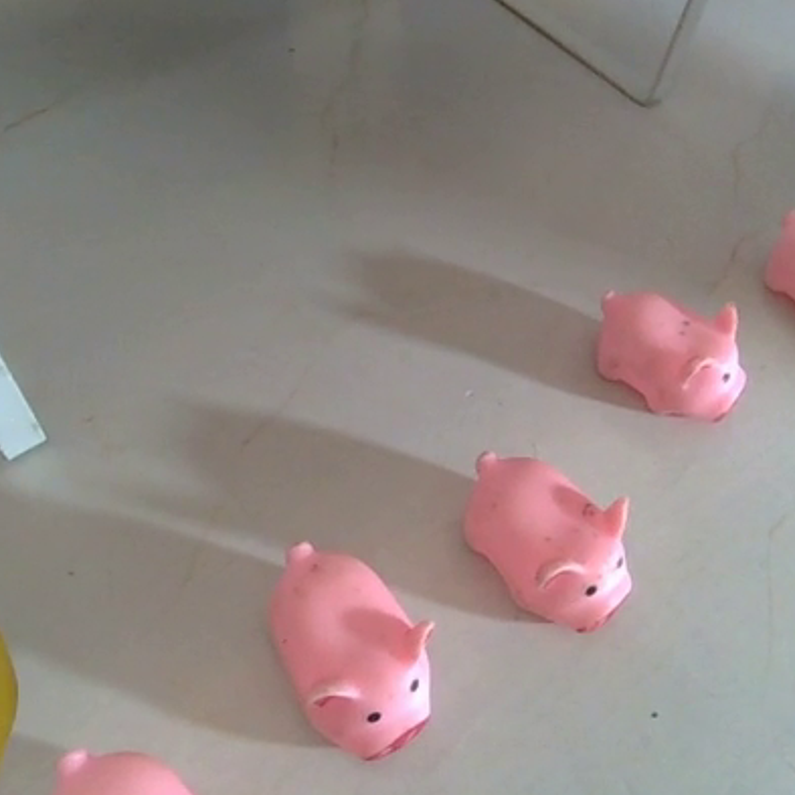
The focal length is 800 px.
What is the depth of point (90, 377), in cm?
23.7
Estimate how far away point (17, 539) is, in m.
0.207
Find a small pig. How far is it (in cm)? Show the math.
Position in the image: (355, 656)
Edge pixels: (275, 589), (426, 721)
Span in the image = √((426 − 275)² + (721 − 589)²) = 201 px
True span ≈ 4.5 cm
Distance = focal length × true span / span in the image = 800 × 4.5 / 201 = 17.9 cm
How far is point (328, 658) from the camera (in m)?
0.173
